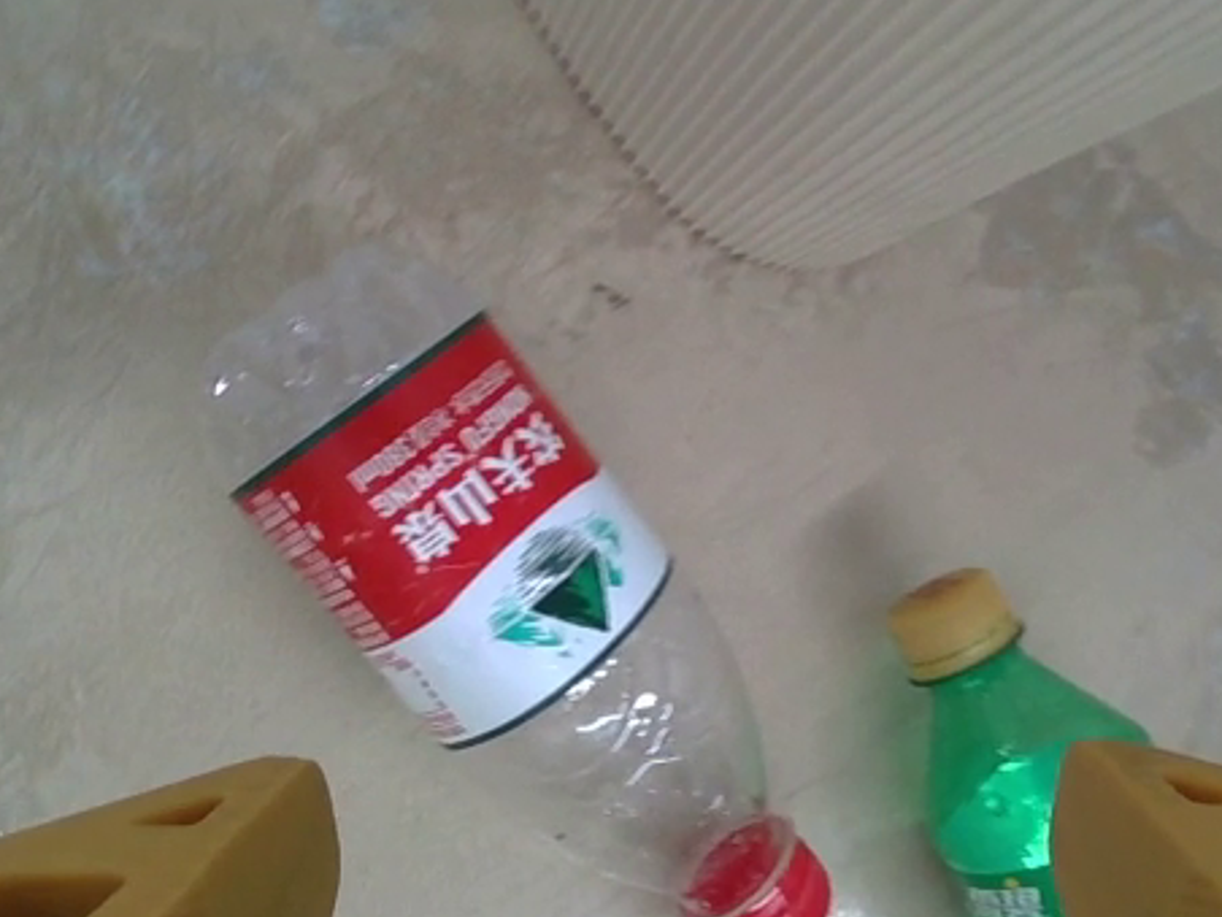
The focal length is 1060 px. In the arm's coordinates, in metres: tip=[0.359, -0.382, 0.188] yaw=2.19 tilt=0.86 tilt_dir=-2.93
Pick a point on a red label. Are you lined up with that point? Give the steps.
Red label: at (406, 496)
Where the gripper would land if lowered straight down: (376, 763)
Offset right in the picture ≈ -0.011 m (measured parallel to the ground, though from here the point appears right of the landing spot)
Offset up in the picture ≈ 0.046 m
Picture right, in the arm's axes = (cos(yaw), sin(yaw)) = (cos(2.19), sin(2.19)) = (-0.580, 0.814)
Picture up, in the arm's axes = (-sin(yaw), cos(yaw)) = (-0.814, -0.580)
Move = offset right × picture right + offset up × picture up = -0.011 × (-0.580, 0.814) + 0.046 × (-0.814, -0.580) = (-0.031, -0.036) m
New position = tip + move = (0.359, -0.382) + (-0.031, -0.036) = (0.328, -0.418) m
Length of the move = √((-0.031)² + (-0.036)²) = 0.048 m
Lined up (within 0.02 m)? 0.048 ≥ 0.02, so no
